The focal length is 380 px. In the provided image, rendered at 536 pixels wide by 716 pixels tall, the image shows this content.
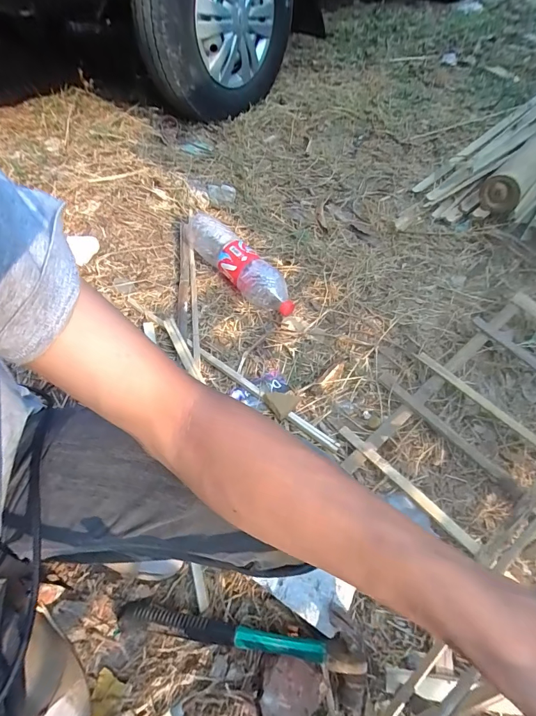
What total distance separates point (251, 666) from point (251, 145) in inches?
50.13

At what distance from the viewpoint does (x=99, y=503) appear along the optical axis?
13.73 inches

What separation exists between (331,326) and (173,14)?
0.944 meters

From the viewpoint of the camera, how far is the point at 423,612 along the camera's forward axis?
0.628 ft

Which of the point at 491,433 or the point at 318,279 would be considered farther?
the point at 318,279

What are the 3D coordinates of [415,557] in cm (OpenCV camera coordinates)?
(7.7, 10.4, 19.9)

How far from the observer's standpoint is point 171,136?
3.911ft

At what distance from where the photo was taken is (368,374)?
0.715 metres

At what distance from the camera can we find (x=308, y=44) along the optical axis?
5.318 feet

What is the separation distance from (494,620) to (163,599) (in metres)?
0.504

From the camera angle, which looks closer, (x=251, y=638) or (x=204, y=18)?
(x=251, y=638)

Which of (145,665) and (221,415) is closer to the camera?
(221,415)

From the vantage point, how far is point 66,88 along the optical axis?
1349 millimetres

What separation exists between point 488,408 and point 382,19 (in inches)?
75.72

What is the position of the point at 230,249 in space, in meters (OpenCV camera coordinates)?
(-0.078, -0.226, 0.795)

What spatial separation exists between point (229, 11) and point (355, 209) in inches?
27.06

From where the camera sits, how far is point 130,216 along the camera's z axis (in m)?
0.929

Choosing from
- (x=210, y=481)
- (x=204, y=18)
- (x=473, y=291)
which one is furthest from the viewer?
(x=204, y=18)

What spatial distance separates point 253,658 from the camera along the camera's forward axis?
0.501 m

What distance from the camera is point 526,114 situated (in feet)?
3.698

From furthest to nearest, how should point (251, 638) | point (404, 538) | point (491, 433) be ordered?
point (491, 433), point (251, 638), point (404, 538)

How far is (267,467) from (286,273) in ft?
2.203

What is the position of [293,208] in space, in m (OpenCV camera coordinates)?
(0.068, -0.391, 0.998)
